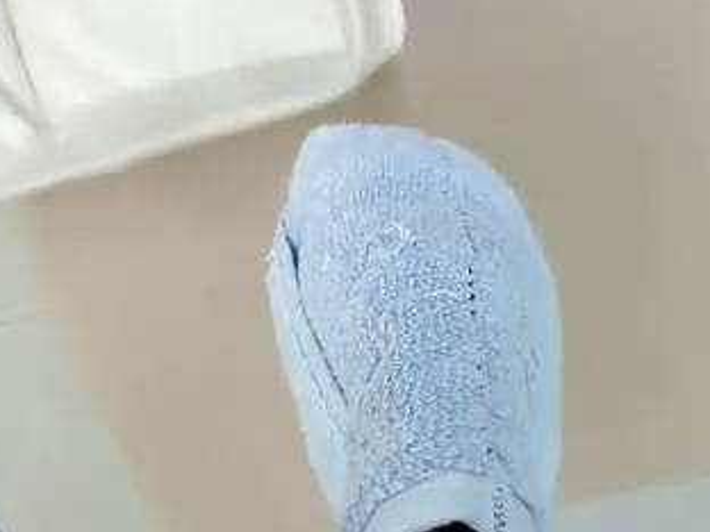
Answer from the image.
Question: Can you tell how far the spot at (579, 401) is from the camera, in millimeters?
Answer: Around 615 millimeters.

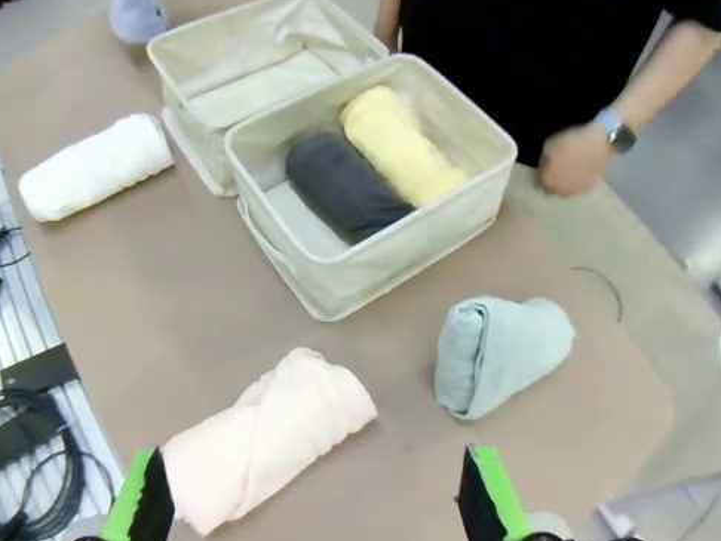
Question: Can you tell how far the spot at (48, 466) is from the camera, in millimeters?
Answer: Around 652 millimeters.

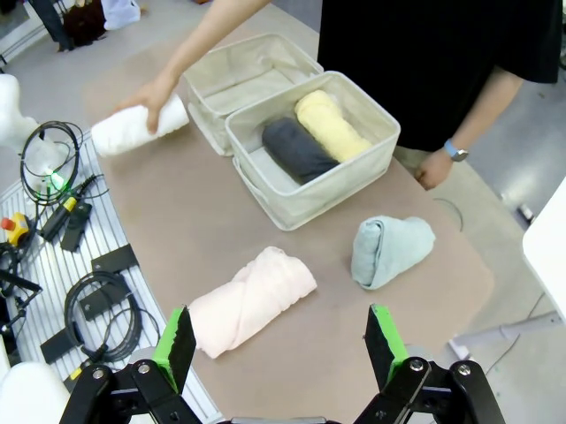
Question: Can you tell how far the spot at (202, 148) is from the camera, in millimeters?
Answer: Around 722 millimeters.

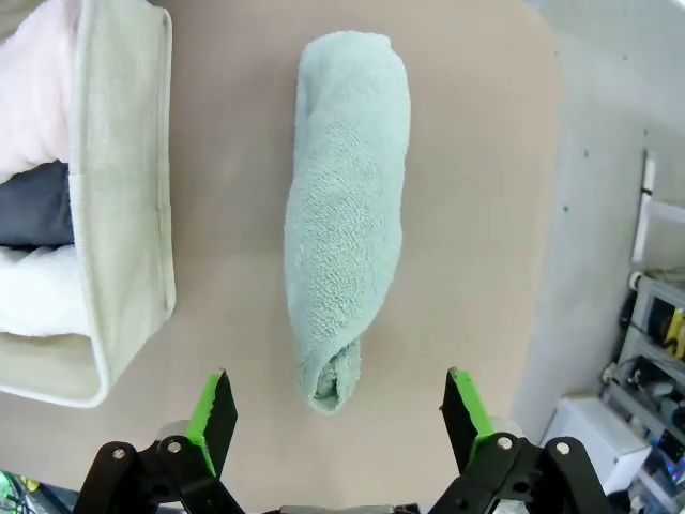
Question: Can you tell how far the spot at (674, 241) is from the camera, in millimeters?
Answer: Around 1464 millimeters.

